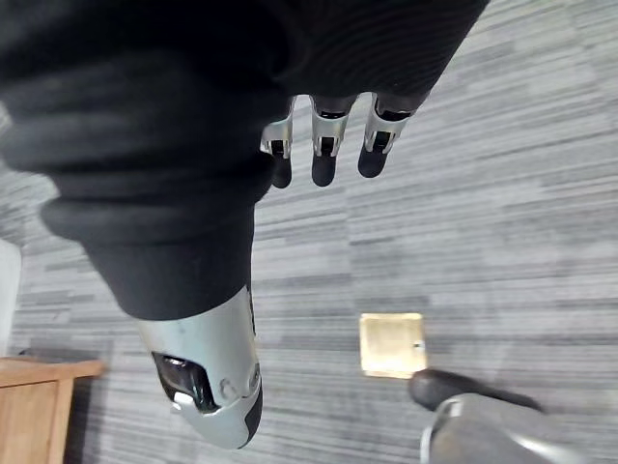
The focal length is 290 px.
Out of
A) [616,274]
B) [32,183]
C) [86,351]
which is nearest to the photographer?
[616,274]

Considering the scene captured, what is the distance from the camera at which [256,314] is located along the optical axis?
2.305 feet

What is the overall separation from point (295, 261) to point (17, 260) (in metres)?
1.102

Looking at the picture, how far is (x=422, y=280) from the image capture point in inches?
21.84

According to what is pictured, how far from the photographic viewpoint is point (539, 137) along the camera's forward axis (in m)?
0.531

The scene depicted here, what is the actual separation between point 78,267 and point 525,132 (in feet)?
4.233

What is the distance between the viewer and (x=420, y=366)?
20.69 inches

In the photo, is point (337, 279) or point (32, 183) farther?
point (32, 183)

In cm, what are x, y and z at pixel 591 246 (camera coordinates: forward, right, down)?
(46.4, 46.9, 0.6)

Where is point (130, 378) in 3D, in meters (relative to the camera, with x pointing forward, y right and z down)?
(0.774, -0.455, 0.362)

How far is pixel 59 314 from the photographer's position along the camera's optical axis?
98.4cm

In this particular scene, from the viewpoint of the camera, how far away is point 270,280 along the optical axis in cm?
70.3

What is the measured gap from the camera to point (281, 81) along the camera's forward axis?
0.181 ft

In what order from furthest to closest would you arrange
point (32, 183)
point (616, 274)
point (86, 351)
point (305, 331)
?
point (32, 183) → point (86, 351) → point (305, 331) → point (616, 274)

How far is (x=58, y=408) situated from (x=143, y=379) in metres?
0.182

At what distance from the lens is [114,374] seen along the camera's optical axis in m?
0.802

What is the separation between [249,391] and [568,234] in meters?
0.611

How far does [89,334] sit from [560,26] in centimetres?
139.5

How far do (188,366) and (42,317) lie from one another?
4.348 feet

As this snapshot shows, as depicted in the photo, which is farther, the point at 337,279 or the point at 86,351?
the point at 86,351

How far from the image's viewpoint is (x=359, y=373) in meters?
0.567

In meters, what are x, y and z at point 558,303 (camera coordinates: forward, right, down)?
(0.466, 0.415, 0.098)

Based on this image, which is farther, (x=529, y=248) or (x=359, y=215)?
(x=359, y=215)
